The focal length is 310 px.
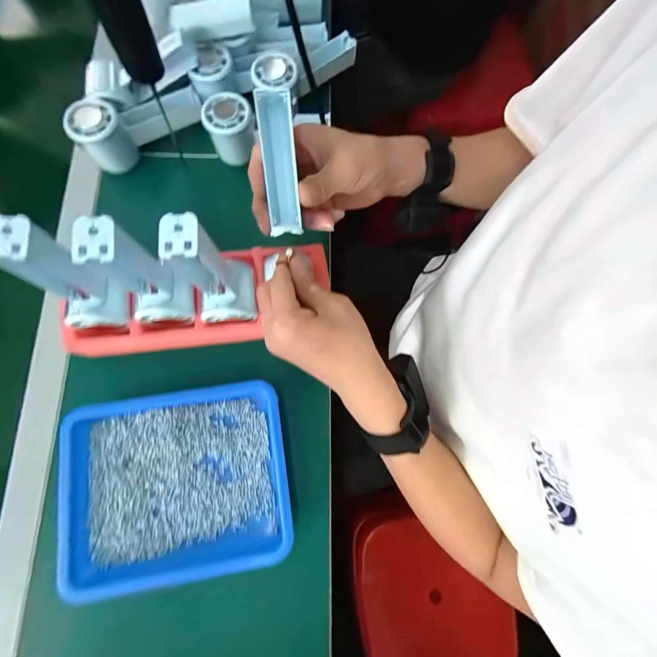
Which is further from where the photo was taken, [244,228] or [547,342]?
[244,228]

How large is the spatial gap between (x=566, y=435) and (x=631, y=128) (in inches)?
6.60

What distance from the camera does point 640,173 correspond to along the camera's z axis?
15.4cm

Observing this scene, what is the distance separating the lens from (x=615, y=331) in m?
0.152

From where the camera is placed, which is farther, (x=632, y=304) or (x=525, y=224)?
(x=525, y=224)

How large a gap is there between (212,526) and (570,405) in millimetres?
334

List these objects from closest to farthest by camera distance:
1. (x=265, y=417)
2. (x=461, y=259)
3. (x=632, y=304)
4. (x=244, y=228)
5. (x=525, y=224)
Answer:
(x=632, y=304), (x=525, y=224), (x=461, y=259), (x=265, y=417), (x=244, y=228)

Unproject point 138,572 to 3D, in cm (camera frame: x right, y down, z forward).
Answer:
(-18.0, 23.0, 29.1)

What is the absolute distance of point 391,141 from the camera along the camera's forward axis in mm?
293

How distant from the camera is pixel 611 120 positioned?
0.173m

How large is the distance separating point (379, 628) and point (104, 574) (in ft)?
1.565

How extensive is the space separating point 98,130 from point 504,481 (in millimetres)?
533

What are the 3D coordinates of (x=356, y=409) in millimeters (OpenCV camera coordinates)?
(24, 71, 269)

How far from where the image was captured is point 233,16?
355mm

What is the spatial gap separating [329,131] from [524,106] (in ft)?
0.586

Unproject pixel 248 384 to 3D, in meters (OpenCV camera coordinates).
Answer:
(-0.087, 0.060, 0.331)

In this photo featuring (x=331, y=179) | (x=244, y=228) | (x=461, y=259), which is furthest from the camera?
(x=244, y=228)

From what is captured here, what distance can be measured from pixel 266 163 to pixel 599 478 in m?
0.299

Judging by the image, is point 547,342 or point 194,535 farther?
point 194,535

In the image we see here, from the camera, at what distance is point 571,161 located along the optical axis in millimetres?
194

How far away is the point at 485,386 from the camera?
9.74 inches

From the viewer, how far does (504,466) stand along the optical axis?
23.2cm

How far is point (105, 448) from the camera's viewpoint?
12.72 inches
